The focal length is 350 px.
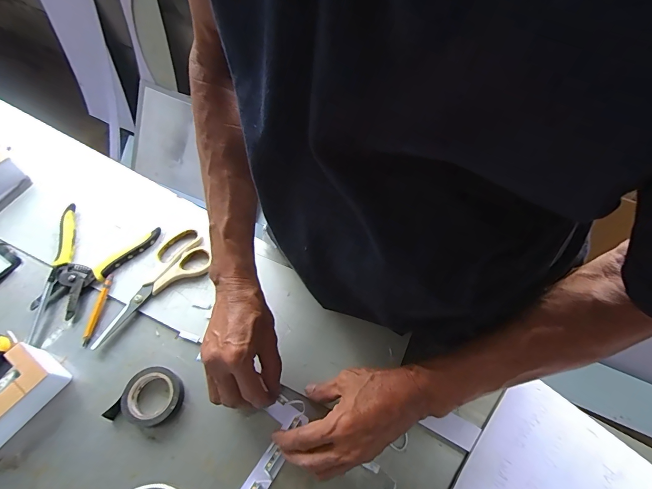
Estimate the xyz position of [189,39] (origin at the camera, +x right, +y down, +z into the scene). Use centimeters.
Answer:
(-48.4, -72.4, 123.1)

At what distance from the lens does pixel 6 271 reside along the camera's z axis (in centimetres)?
46.6

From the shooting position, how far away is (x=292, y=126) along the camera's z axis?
0.254 m

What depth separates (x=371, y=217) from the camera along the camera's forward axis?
260 millimetres

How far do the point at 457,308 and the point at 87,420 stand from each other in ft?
1.360

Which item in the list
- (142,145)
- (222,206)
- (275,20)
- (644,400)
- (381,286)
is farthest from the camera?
(142,145)

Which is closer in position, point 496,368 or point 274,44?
point 274,44

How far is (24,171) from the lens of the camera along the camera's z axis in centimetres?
53.7

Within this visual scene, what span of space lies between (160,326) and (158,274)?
72 millimetres

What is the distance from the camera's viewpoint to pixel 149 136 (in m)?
1.422

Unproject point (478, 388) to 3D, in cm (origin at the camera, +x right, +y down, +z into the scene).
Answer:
(13.9, 13.2, 31.8)

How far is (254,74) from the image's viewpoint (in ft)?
0.865

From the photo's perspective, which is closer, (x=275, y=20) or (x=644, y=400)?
(x=275, y=20)

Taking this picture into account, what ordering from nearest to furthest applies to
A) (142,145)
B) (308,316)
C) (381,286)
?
1. (381,286)
2. (308,316)
3. (142,145)

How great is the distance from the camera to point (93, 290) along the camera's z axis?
0.461 m

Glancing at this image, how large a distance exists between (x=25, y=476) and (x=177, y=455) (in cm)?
15.2

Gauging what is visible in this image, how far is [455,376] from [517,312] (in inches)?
3.18

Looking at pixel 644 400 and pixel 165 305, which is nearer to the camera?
pixel 165 305

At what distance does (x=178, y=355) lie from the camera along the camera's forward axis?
0.432 meters

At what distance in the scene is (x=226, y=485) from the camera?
362 mm

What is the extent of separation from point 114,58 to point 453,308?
167.2 centimetres

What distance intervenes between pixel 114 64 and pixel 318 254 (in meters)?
1.569

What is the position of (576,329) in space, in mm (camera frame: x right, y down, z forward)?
(211, 72, 294)
